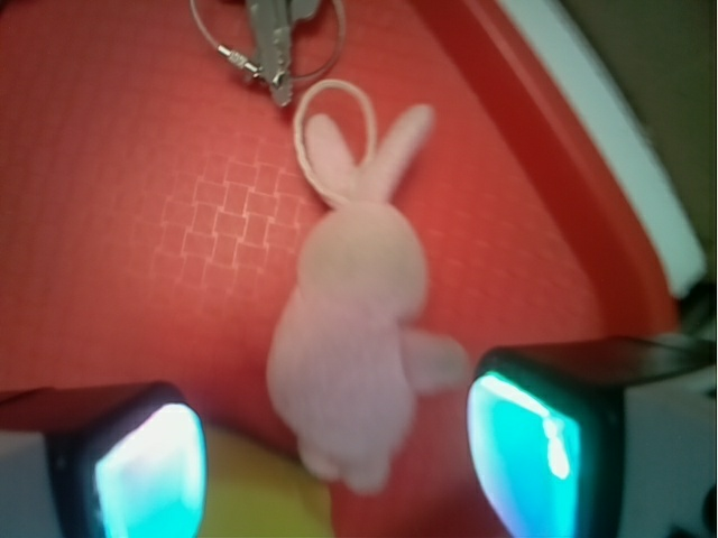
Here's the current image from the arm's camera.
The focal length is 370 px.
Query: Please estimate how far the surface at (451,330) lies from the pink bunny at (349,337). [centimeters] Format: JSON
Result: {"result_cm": 5.3}
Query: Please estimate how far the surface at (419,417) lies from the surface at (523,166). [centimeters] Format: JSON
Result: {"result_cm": 9.4}
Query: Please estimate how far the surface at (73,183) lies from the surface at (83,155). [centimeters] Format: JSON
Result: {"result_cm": 0.9}
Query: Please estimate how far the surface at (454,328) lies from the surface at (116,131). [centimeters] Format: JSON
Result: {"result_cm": 12.8}
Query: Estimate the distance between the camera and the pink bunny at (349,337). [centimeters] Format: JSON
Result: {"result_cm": 8.5}
